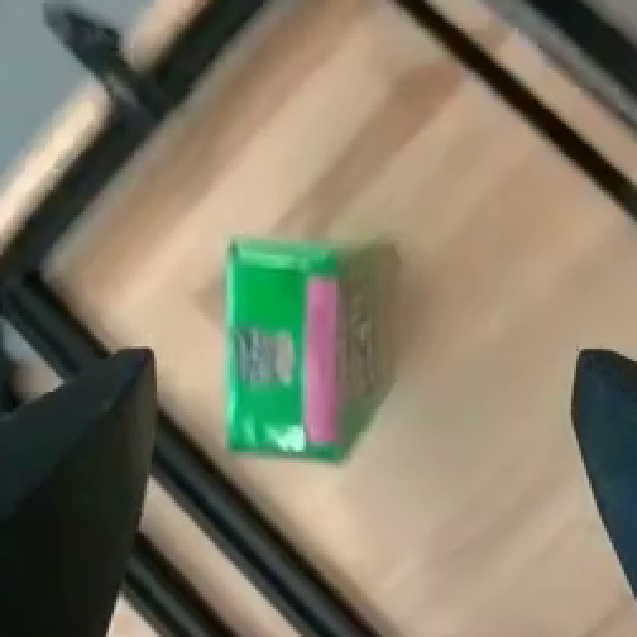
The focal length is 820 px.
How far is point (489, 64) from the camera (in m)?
0.371
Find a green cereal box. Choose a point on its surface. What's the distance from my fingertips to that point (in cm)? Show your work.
Where the fingertips would meet: at (376, 390), depth ≈ 11.0 cm
Green cereal box: at (309, 380), depth ≈ 26.5 cm
Forward = object depth - fingertip depth = 26.5 - 11.0 = 15.5 cm
Right of the fingertips ≈ -0.7 cm
Down from the fingertips ≈ 2.4 cm
Straight-line distance = √(forward² + right² + down²) = √(15.5² + (-0.7)² + 2.4²) = 15.7 cm
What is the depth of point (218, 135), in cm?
40.2
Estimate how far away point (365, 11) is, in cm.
38.4
